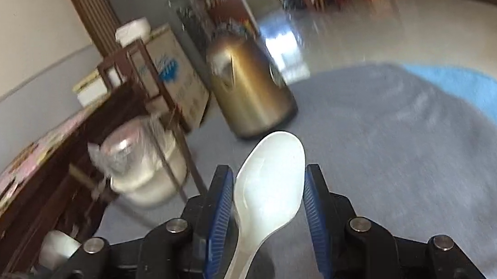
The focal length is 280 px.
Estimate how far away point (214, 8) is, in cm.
437.1
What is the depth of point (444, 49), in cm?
162.4
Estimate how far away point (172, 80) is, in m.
2.165
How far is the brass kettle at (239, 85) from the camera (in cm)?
55.6
